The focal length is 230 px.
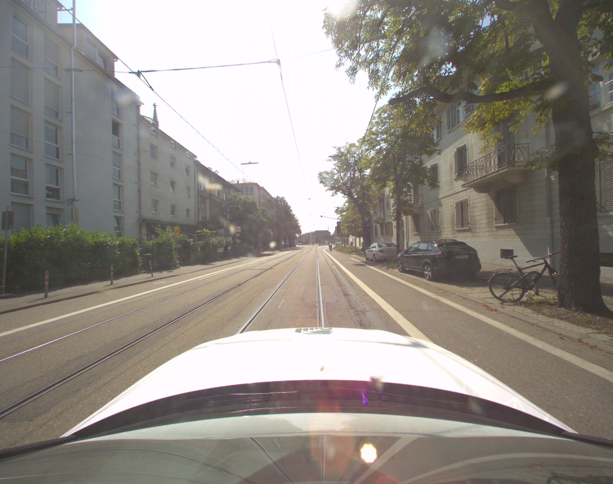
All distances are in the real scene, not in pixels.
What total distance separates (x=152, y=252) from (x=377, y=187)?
52.4ft

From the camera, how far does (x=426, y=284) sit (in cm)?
822

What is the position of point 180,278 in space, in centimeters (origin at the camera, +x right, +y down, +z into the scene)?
(-659, 190, 1157)

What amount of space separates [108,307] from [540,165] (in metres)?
10.7

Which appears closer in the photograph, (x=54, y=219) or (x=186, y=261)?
(x=54, y=219)

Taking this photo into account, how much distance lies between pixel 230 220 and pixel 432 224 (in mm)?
32558

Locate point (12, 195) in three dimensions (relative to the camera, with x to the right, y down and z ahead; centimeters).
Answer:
(-1645, -245, 1265)

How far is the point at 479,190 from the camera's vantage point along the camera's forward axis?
12.1 metres

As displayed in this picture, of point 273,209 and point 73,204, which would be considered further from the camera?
point 273,209

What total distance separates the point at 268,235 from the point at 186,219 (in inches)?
594

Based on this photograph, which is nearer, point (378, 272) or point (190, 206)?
point (378, 272)

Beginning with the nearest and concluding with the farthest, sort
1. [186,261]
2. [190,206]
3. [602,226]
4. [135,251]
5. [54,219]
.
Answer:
[602,226] → [135,251] → [54,219] → [186,261] → [190,206]

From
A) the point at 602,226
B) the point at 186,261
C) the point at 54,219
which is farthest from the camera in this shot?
the point at 186,261

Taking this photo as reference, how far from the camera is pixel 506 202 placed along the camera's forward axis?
36.3 feet

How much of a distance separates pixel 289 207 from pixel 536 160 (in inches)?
2457

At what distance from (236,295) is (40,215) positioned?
1622cm

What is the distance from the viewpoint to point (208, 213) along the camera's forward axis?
36437 millimetres

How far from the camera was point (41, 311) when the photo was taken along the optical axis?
603cm

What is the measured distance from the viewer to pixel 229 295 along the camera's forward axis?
22.5 ft

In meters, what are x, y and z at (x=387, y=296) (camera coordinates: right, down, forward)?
(2.14, 1.52, 6.37)

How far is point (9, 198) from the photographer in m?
12.6

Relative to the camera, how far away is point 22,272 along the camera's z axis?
27.8 feet

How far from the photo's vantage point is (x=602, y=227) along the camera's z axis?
24.3 ft
